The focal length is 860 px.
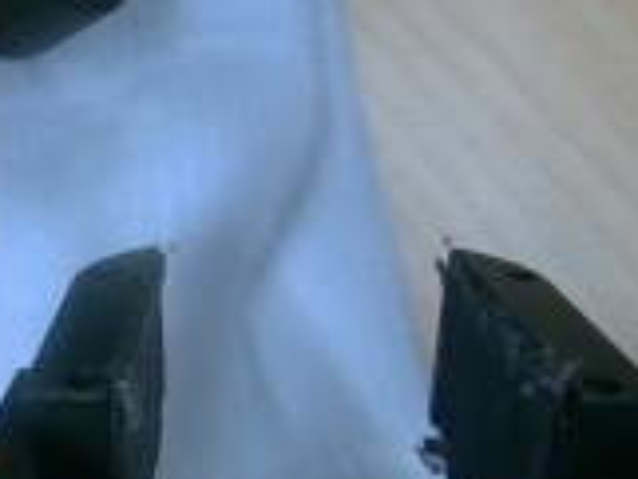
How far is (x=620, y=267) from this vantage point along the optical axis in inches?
6.40

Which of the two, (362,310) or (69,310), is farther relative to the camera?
(362,310)

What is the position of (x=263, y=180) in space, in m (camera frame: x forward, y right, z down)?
(0.161, -0.011, -0.011)

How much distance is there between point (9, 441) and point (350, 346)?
0.088 m

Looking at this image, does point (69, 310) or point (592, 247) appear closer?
point (69, 310)

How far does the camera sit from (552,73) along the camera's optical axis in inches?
6.96

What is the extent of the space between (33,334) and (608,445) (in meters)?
0.108

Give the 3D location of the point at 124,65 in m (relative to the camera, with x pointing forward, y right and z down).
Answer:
(0.171, -0.039, -0.035)

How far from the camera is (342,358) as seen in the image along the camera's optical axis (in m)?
0.151

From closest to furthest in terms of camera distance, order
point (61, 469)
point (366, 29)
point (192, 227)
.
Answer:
point (61, 469), point (192, 227), point (366, 29)

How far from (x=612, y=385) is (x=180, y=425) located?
8.2 cm

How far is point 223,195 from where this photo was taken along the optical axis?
0.517 ft

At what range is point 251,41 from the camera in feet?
0.567

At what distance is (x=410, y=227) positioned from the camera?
0.164m

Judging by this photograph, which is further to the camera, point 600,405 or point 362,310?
point 362,310

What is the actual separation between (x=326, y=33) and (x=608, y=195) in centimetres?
6.2

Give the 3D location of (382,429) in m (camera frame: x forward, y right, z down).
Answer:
(0.145, 0.010, 0.032)

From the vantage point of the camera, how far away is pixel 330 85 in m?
0.172

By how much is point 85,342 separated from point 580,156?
0.118 m

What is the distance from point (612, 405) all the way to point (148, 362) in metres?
0.045

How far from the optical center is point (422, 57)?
0.582 ft

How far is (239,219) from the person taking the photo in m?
0.156

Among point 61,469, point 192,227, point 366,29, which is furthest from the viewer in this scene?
point 366,29
